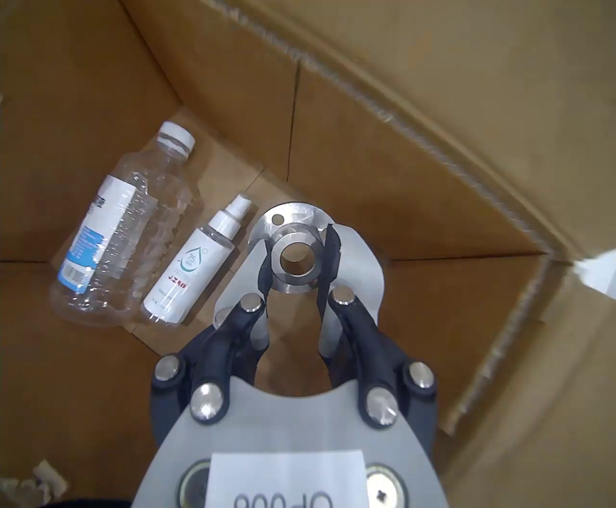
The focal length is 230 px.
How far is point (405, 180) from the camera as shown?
11.3 centimetres

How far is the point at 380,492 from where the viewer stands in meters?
0.047

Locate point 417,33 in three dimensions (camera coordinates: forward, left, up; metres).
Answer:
(0.071, -0.039, 0.070)

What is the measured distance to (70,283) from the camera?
0.543 ft

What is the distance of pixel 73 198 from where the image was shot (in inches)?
7.60

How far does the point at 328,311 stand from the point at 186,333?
198 mm

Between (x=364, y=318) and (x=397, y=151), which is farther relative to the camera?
(x=397, y=151)

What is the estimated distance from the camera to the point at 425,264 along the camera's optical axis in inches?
6.89

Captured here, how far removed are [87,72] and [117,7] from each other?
0.153ft

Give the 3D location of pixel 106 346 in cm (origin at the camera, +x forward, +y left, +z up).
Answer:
(19.7, 17.2, -9.1)

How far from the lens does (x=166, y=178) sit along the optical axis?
19.7 centimetres

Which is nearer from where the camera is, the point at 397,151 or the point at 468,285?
the point at 397,151

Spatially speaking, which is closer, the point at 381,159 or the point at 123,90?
the point at 381,159

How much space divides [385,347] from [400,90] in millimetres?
91

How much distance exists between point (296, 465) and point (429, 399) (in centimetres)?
4.1

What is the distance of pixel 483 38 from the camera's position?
0.064 meters

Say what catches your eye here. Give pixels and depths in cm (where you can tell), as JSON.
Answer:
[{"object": "clear water bottle", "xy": [121, 241]}, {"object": "round metal flange", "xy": [303, 216], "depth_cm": 13.4}, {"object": "small white spray bottle", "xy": [191, 263], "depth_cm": 19.7}]

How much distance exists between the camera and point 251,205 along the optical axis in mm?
238
